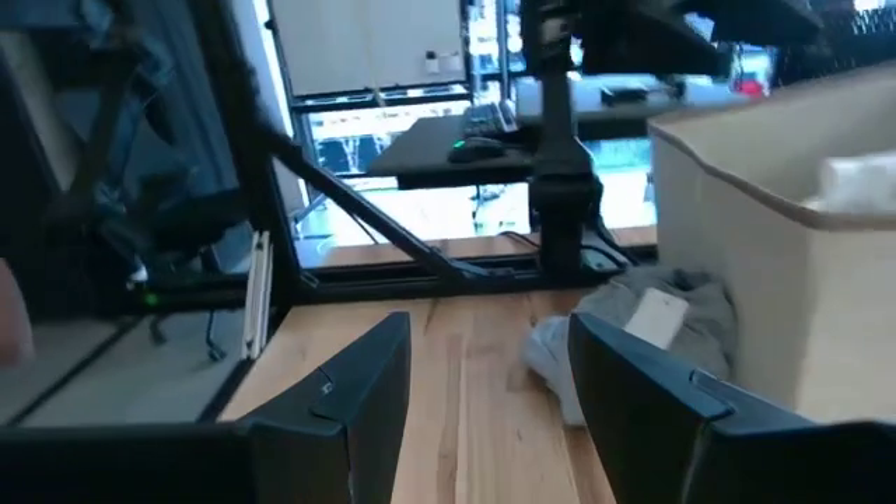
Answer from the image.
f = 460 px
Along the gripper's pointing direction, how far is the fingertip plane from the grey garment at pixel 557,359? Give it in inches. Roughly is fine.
Around 10 inches forward.
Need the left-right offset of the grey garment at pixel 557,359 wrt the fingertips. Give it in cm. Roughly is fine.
Estimate: 8 centimeters right.
